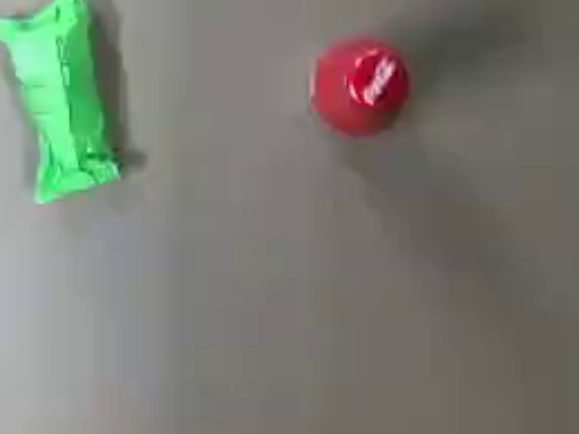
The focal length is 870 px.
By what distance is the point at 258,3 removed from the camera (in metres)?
0.562

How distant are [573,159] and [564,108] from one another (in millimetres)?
34

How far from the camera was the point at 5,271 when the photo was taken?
1.892 feet

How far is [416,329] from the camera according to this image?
585 millimetres

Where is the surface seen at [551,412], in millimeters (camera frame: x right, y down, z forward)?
(177, 134, 592)

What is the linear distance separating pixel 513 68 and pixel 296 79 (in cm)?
13.8

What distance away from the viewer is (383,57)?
449mm

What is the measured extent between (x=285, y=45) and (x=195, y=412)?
0.830ft

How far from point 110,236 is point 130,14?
144 millimetres

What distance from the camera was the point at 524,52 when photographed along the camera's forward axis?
1.862 feet

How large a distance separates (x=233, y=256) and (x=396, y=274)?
109 mm

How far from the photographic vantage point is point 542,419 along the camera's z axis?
1.944 feet

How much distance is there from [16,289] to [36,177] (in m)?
0.078

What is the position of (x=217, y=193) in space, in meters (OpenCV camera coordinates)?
(-0.048, -0.015, 0.573)

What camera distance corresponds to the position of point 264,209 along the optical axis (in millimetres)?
575

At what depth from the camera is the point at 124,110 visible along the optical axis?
0.567 meters

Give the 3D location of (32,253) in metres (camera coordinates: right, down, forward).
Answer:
(-0.174, 0.025, 0.576)

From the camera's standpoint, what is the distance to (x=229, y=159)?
0.571m
